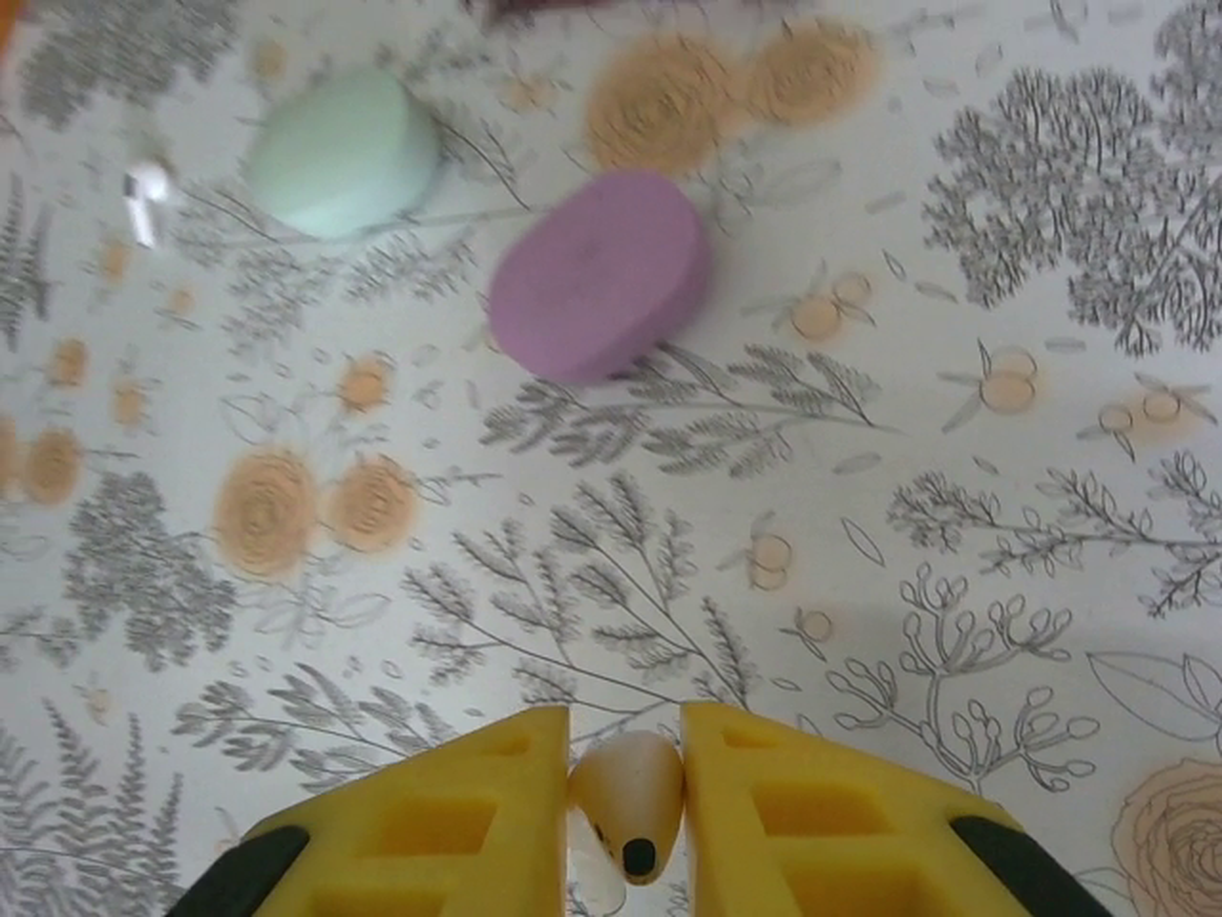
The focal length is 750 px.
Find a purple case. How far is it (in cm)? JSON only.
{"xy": [598, 274], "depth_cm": 18.2}
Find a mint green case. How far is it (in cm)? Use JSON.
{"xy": [344, 153], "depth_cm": 21.7}
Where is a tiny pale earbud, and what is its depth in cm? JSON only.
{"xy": [627, 803], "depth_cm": 7.9}
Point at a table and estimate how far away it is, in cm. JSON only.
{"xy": [993, 383], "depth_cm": 17.3}
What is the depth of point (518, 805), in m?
0.067
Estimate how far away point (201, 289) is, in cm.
26.3
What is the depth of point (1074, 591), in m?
0.162
